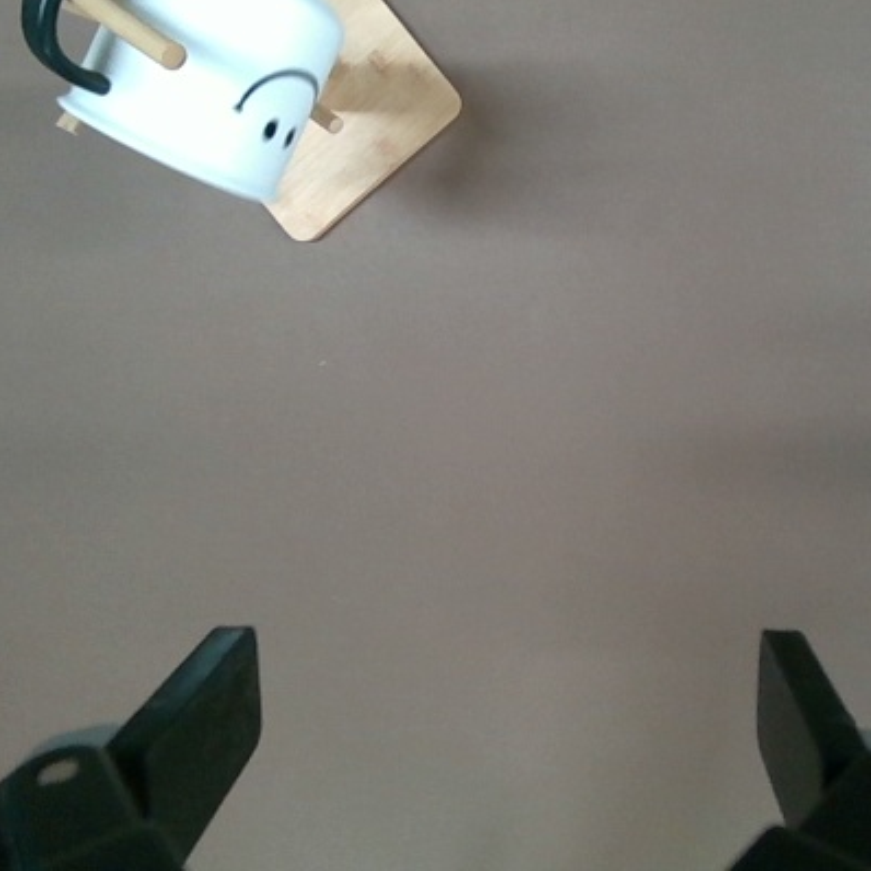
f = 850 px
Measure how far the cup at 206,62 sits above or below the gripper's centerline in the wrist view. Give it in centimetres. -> Up: 15.5 cm.
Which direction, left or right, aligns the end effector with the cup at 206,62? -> Left.
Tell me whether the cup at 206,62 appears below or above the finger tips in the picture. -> Above.
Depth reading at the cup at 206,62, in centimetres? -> 30.4 cm.
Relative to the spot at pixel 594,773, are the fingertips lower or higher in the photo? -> Higher.
